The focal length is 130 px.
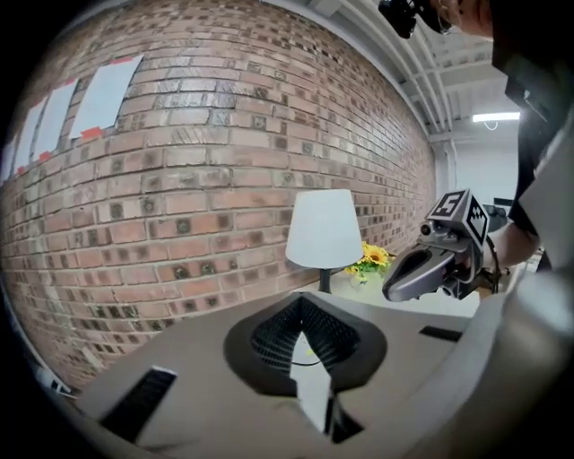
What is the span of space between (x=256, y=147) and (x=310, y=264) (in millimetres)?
355

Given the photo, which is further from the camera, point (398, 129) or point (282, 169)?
point (398, 129)

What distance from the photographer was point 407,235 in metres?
1.140

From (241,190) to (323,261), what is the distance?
0.285 m

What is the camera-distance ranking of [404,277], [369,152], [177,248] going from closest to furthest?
1. [404,277]
2. [177,248]
3. [369,152]

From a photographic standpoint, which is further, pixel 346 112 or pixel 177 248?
pixel 346 112

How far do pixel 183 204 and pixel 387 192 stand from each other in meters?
1.037

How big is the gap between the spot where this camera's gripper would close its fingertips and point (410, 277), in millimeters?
133

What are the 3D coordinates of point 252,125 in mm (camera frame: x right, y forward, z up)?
(-132, 341, 296)

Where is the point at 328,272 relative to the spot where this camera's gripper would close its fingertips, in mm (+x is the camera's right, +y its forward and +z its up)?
(88, 276, -91)

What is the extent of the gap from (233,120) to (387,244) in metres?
1.114

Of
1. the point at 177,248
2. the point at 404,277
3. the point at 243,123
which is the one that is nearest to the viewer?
the point at 404,277

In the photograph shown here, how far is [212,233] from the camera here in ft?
1.088

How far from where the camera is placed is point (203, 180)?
302mm

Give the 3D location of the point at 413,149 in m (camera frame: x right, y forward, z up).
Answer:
(1.303, 1.103, 0.843)

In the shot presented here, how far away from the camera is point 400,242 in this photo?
40.74 inches

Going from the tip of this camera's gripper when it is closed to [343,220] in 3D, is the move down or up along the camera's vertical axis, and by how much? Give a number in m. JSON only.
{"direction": "up", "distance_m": 0.064}

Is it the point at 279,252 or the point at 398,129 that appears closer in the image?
the point at 279,252

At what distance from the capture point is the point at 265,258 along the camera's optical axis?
42.1 centimetres

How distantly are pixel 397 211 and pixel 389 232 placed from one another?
0.666 feet

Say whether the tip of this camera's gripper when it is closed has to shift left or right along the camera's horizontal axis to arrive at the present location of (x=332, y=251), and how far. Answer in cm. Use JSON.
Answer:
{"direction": "right", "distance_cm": 6.7}

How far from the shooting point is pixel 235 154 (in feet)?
1.093

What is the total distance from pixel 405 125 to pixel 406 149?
12.19 inches

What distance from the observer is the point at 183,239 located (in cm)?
29.3

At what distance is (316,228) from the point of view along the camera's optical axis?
0.956 feet

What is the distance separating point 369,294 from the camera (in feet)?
1.424

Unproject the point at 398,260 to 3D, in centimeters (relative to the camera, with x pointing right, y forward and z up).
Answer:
(16.3, 18.4, -5.7)
